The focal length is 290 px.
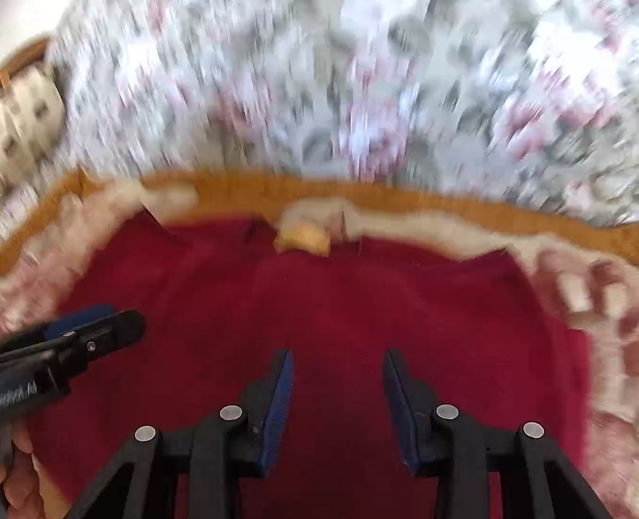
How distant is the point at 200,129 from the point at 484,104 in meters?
0.33

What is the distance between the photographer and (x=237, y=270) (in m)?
0.19

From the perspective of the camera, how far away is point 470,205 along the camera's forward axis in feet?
0.86

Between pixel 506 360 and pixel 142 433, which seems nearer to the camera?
pixel 142 433

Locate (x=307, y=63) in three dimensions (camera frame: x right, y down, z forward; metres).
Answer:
(-0.015, -0.209, 0.262)

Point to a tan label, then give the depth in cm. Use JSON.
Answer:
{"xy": [304, 238], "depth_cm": 21.9}

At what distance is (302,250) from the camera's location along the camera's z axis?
20.4 centimetres

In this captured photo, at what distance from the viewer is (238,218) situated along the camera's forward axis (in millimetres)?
249

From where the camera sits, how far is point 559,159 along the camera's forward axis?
21.1cm

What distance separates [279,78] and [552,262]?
12.71 inches

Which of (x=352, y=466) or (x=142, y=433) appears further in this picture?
(x=352, y=466)

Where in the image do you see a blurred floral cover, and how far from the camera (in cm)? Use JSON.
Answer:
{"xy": [378, 64], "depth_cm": 24.3}

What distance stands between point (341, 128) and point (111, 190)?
0.35 m

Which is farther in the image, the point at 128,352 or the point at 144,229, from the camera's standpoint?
the point at 144,229

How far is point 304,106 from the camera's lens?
0.28 metres

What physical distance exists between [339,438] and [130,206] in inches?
15.08

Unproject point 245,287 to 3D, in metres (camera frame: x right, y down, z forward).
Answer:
(-0.046, 0.017, 0.180)

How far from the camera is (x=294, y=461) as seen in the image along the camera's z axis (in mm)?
115

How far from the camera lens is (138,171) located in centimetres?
40.7
